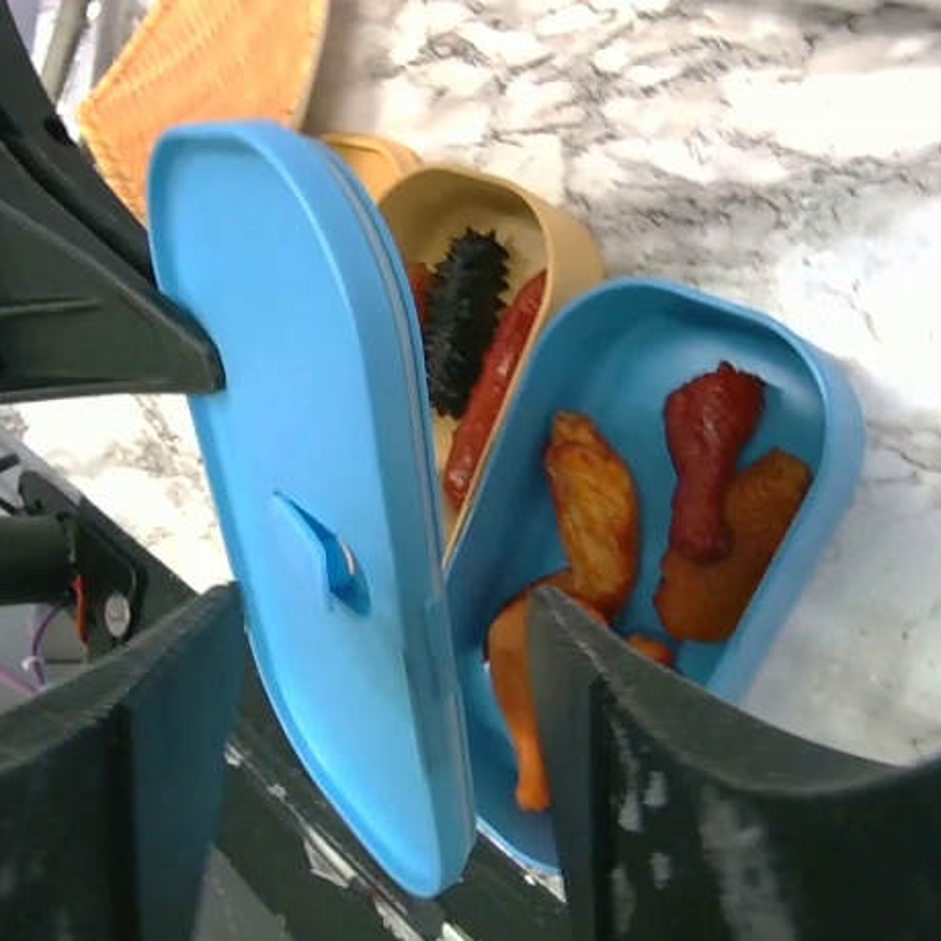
Operator: The lunch box at pixel column 273, row 244 lands on which side, left or right, if the image is flipped side-to-side?
Robot: right
Operator: Which of the image's two halves, right or left, should you print if you want the part of the lunch box at pixel column 273, row 244 out of the print?
Robot: right
